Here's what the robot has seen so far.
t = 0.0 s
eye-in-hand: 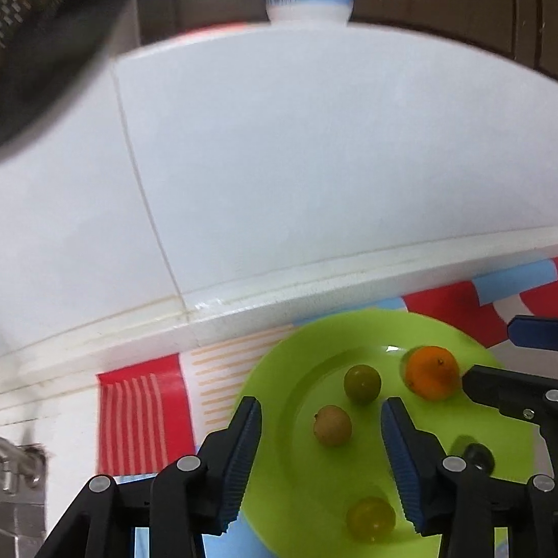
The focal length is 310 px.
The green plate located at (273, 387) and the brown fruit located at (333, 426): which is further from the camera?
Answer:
The green plate.
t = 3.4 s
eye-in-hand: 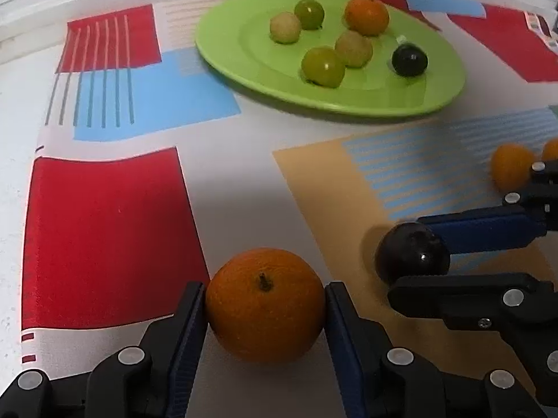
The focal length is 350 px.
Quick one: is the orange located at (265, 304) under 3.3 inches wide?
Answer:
Yes.
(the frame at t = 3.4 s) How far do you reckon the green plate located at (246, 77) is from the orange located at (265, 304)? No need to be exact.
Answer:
6 inches.
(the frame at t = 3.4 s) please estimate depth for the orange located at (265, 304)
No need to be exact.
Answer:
4 inches.
